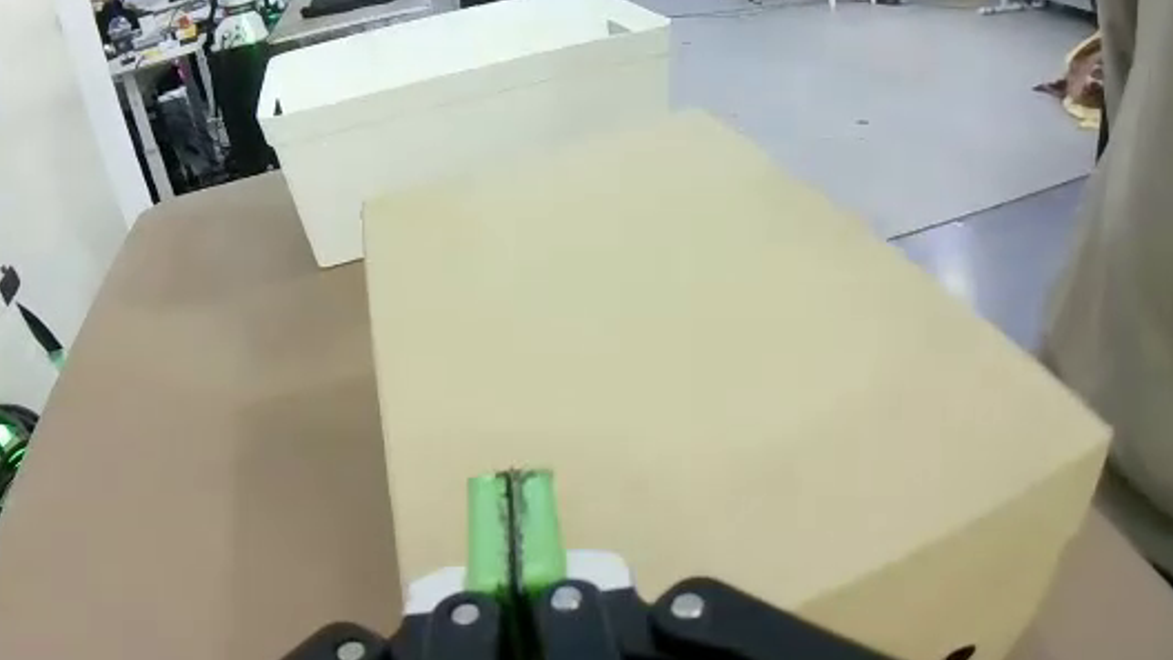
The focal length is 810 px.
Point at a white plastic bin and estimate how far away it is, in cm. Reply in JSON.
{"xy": [469, 103], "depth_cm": 63.4}
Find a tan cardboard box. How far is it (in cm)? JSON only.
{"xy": [692, 347], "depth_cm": 29.7}
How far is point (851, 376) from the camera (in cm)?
26.2
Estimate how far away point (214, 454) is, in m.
0.470
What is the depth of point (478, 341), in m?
0.325
